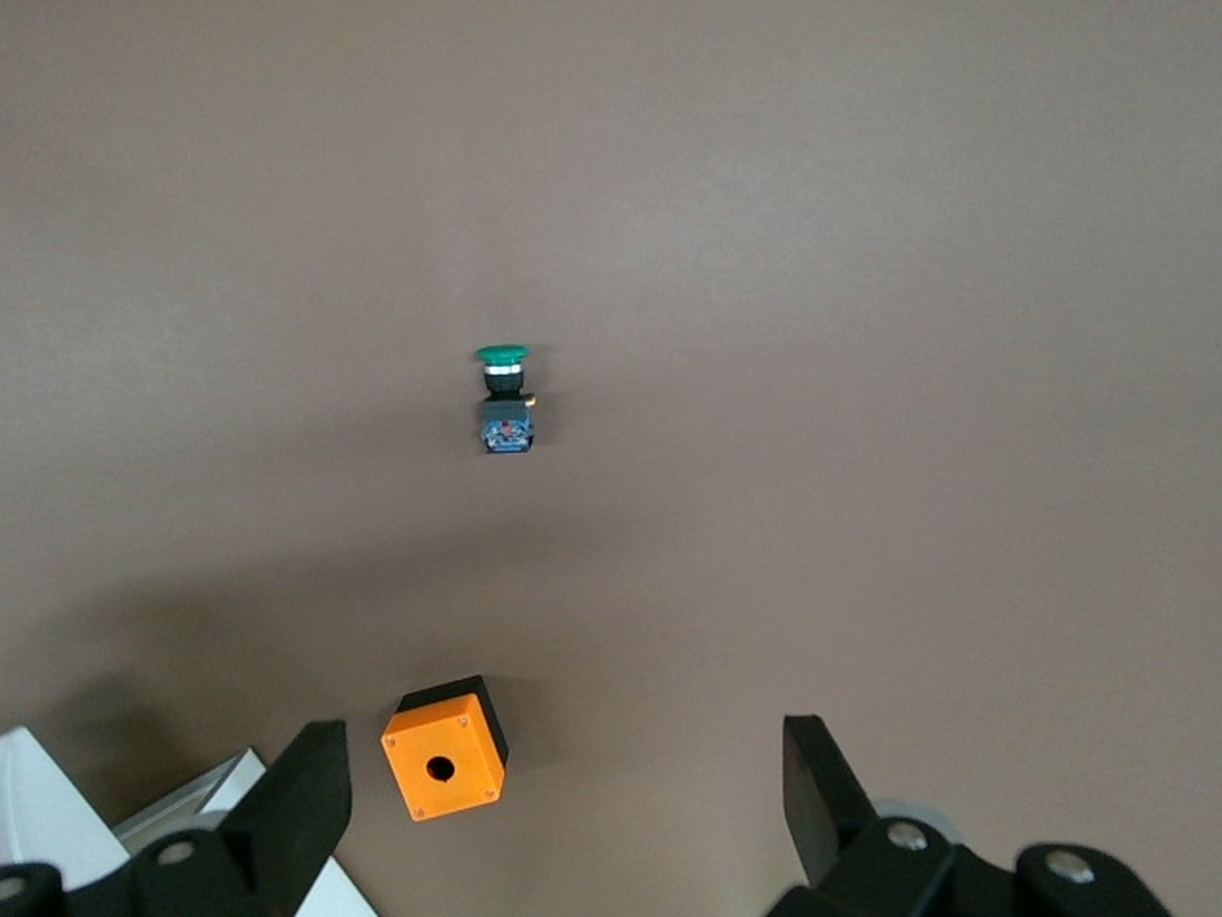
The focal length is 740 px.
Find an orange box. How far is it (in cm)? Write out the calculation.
Position in the image: (443, 740)
Edges: (428, 688), (463, 809)
Apparent span = √((463 − 428)² + (809 − 688)²) = 126 px
True span ≈ 9.9 cm
Distance from the camera = focal length × true span ÷ apparent span = 740 × 9.9 ÷ 126 = 58.1 cm
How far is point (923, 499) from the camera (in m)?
0.593
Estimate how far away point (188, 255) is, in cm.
54.8
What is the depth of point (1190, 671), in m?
0.626
